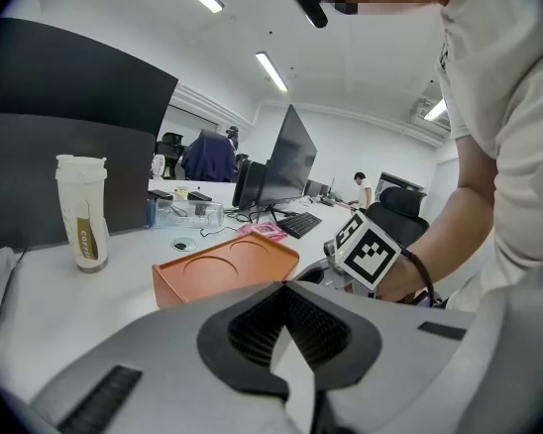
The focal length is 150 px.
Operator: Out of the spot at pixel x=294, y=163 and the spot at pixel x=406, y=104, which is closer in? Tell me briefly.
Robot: The spot at pixel x=294, y=163 is the nearer one.
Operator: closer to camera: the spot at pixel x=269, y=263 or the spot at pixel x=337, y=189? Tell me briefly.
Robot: The spot at pixel x=269, y=263 is in front.
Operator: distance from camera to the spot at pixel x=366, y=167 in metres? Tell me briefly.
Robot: Estimated at 3.00m.
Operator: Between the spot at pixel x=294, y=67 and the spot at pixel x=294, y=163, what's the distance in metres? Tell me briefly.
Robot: Best guess: 3.59m.
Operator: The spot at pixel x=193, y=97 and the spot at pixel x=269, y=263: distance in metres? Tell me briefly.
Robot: About 3.58m apart.
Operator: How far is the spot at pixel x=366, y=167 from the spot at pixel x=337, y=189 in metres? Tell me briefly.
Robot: Around 0.87m, point to point.
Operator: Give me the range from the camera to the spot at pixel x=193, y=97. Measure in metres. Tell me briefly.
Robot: Approximately 2.32m.
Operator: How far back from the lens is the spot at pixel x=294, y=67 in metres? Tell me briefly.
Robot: 2.42m from the camera.
